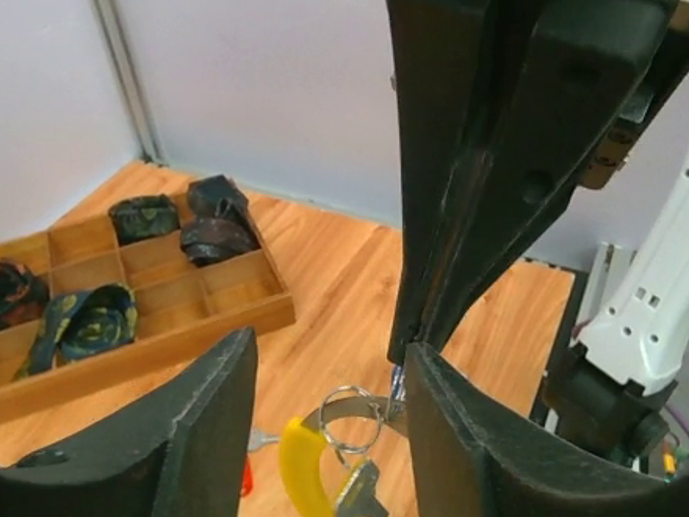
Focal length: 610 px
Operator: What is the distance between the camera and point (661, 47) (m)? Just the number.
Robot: 0.149
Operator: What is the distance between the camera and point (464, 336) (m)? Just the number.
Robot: 0.687
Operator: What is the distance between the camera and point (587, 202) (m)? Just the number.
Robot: 0.765
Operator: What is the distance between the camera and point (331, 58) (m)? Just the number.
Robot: 0.789
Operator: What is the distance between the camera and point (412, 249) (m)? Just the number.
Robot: 0.171
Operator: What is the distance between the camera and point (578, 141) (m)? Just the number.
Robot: 0.132
